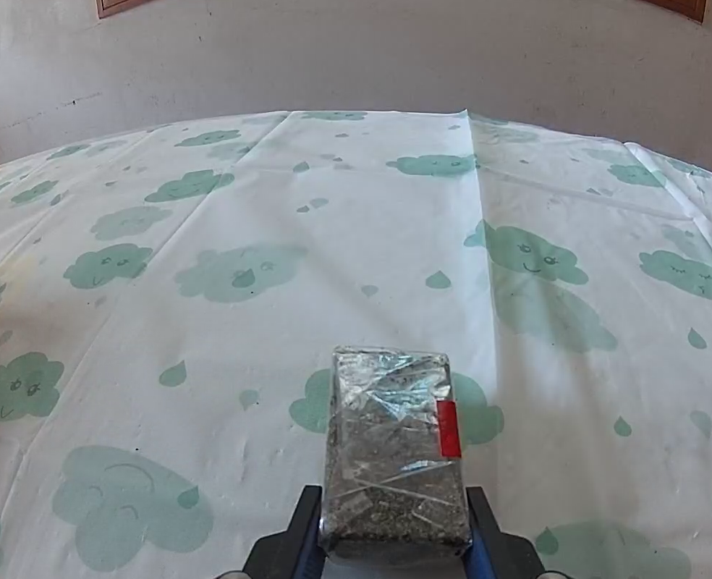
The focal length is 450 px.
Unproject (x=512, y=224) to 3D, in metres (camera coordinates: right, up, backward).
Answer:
(0.088, 0.040, -0.243)

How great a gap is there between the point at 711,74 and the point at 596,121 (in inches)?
14.08

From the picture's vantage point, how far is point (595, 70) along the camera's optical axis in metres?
0.845

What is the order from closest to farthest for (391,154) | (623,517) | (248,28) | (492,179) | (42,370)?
1. (623,517)
2. (42,370)
3. (492,179)
4. (391,154)
5. (248,28)

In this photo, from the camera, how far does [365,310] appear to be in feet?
0.617

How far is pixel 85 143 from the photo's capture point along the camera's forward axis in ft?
1.614

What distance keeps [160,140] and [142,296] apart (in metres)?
0.288

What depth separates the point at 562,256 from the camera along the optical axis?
8.59 inches

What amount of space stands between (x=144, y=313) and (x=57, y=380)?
0.053m

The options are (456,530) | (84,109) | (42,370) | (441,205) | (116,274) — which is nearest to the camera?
(456,530)

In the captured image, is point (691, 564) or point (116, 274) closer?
point (691, 564)

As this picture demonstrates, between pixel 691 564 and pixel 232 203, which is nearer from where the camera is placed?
pixel 691 564

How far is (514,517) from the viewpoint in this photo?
113 millimetres

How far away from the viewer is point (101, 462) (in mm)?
134

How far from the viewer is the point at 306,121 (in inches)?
16.13

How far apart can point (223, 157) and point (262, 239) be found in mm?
151

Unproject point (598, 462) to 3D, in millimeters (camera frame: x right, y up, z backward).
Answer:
(81, -55, -124)

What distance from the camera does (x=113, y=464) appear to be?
5.25 inches

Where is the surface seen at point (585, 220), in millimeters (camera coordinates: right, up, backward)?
(140, 49, -250)

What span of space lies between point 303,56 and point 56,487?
1.080 meters

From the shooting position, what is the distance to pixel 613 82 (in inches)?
33.31

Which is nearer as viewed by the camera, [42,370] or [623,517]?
[623,517]

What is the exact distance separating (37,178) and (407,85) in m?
0.823
